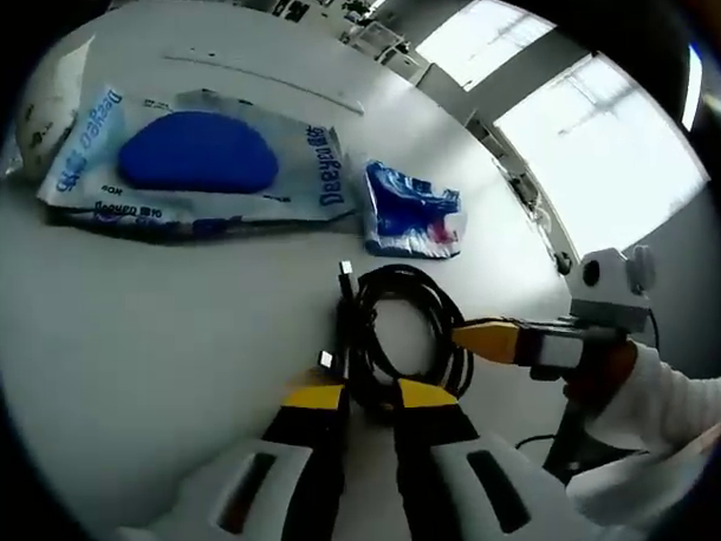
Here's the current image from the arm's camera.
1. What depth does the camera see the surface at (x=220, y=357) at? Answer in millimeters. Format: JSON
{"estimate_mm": 95}
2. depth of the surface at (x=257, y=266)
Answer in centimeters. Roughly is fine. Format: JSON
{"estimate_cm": 13}
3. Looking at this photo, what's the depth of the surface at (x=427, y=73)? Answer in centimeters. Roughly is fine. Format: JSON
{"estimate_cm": 94}
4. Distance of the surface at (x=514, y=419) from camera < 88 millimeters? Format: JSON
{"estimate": false}
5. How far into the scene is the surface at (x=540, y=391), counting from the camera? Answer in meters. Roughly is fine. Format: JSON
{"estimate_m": 0.29}
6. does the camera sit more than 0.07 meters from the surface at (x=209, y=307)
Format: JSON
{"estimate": true}
